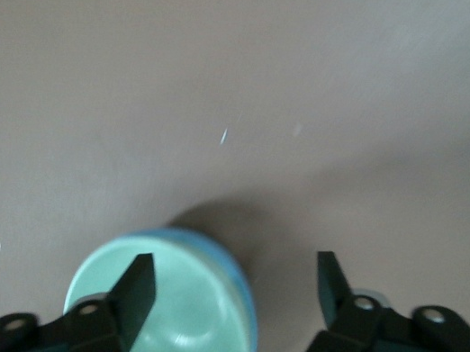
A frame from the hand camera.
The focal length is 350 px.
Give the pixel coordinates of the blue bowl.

(248, 302)

